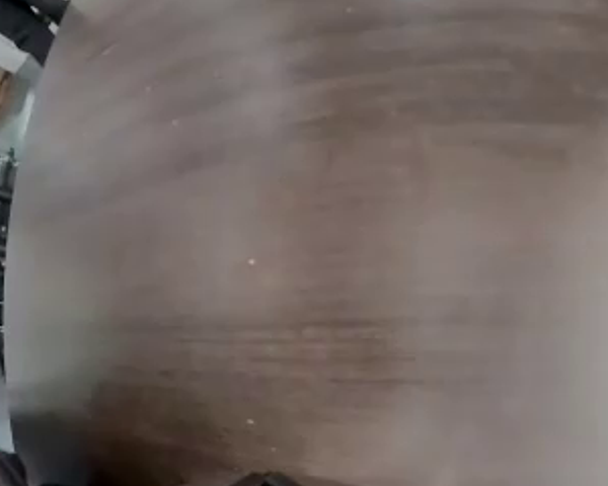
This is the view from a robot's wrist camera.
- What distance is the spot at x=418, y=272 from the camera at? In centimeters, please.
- 11.7 cm or so.
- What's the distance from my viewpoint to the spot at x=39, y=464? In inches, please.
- Estimated at 5.5 in.
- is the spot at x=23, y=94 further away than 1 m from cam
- Yes
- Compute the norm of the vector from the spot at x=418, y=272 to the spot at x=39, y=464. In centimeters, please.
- Around 28.6 cm, point to point.
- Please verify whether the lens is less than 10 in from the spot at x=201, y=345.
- Yes
